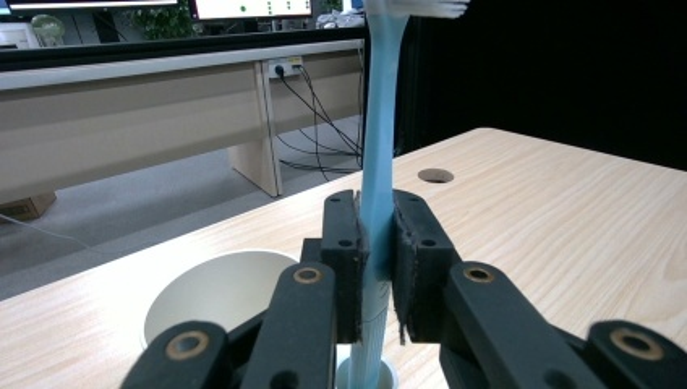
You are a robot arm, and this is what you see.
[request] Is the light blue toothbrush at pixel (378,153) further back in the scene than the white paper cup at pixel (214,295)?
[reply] No.
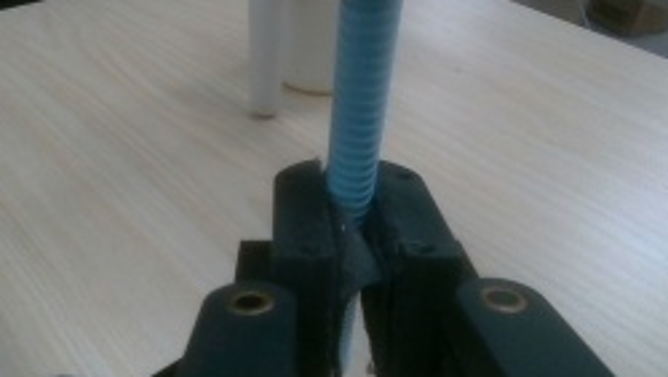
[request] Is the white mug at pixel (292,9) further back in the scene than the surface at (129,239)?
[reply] Yes.
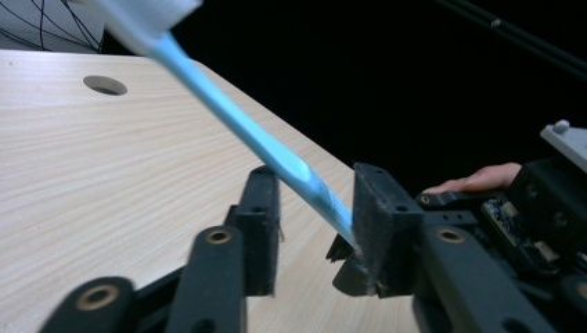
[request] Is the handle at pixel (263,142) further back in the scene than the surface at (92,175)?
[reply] No.
